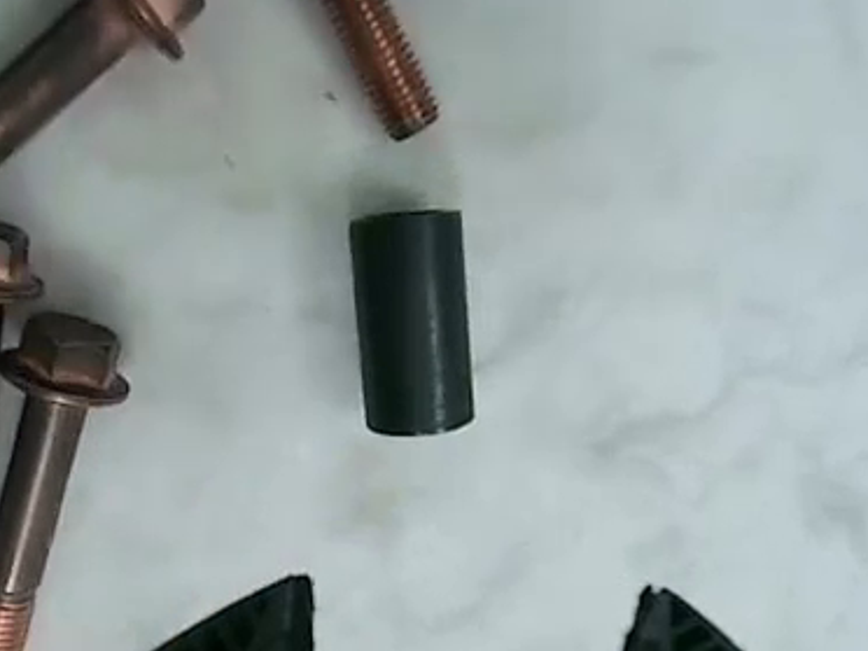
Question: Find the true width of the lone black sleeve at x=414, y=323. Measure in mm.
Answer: The lone black sleeve at x=414, y=323 has a width of 17 mm.

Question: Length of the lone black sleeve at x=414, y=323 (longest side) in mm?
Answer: The estimated length of the lone black sleeve at x=414, y=323 is 34 mm.

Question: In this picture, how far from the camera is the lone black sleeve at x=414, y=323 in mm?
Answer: The camera is separated from the lone black sleeve at x=414, y=323 by 160 mm.

